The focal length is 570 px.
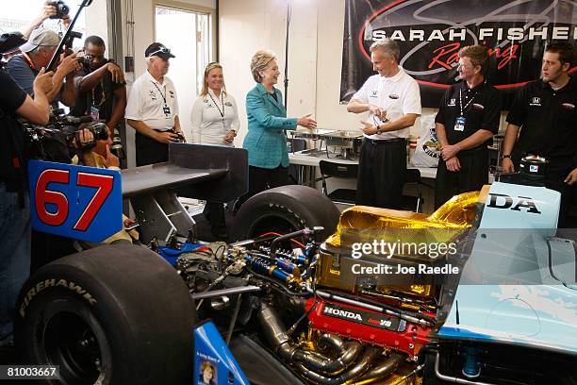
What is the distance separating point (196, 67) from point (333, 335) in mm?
5856

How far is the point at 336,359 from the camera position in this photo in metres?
2.25

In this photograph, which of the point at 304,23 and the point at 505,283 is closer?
the point at 505,283

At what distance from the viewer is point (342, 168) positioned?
559cm

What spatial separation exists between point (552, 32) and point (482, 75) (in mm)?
1857

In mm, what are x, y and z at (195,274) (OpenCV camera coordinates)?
(-432, 380, 2639)

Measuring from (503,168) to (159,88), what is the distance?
3093 mm

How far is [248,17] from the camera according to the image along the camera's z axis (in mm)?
7277

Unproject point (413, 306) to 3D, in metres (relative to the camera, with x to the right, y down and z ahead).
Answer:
(0.48, 0.44, 2.18)

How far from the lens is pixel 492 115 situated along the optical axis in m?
4.28

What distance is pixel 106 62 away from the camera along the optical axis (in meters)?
5.27

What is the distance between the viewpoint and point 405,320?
2129mm

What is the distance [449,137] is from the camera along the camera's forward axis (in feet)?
14.7

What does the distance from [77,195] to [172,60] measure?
512 cm

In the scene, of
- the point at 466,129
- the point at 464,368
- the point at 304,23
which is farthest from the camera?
the point at 304,23

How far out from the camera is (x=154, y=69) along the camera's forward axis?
5172mm

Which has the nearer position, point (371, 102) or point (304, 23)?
point (371, 102)

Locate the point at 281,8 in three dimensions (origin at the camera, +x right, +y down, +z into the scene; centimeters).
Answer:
(-9, -229, 706)

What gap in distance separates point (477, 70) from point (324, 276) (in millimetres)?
2632

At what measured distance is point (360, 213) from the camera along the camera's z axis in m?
2.53

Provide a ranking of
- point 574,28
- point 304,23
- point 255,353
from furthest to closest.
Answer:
point 304,23
point 574,28
point 255,353

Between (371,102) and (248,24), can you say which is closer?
(371,102)

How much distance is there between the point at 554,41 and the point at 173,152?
13.6 ft
